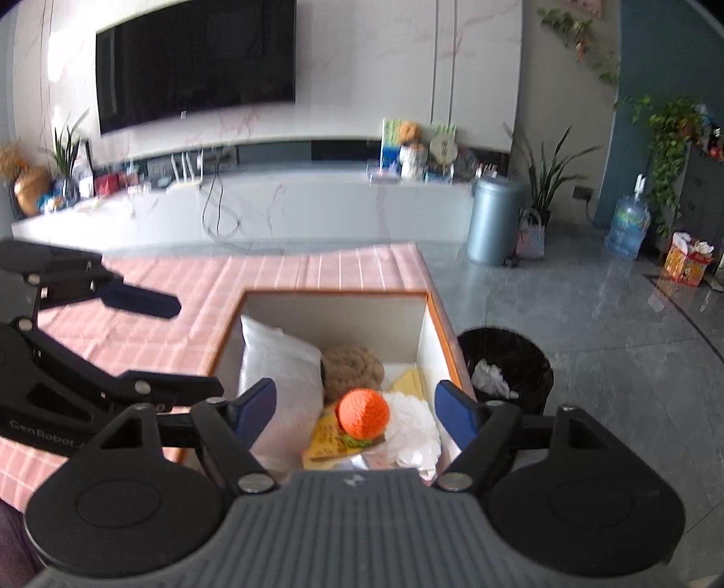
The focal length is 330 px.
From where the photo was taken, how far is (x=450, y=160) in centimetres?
161.2

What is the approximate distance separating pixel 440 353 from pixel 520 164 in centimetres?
185.7

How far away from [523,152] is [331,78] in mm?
1146

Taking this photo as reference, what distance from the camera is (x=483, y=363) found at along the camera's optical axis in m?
0.80

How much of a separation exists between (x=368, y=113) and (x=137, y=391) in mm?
1780

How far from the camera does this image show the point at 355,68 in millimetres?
1419

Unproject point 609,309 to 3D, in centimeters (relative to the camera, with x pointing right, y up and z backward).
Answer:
(118.8, -1.8, -127.6)

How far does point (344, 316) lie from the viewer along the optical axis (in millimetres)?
393

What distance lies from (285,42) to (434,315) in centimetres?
159.9

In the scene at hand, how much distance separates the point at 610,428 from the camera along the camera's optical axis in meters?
0.77

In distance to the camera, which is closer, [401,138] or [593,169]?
[401,138]

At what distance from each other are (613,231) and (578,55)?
1.20 meters

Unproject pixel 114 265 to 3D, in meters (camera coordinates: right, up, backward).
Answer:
(-0.583, 0.096, -0.664)

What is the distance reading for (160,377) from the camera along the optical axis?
5.21 inches

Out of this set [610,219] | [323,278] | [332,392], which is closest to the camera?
[332,392]

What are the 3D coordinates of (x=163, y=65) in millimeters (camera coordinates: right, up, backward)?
(-1007, 1252, -1220)

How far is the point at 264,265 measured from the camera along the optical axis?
0.65 metres

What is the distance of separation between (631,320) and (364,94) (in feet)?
5.65

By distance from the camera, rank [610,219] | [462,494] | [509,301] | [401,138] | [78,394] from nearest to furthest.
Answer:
[462,494] → [78,394] → [509,301] → [401,138] → [610,219]

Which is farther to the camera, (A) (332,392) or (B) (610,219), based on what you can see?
(B) (610,219)

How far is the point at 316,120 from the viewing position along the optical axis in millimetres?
1576

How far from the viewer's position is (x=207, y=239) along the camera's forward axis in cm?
166.2
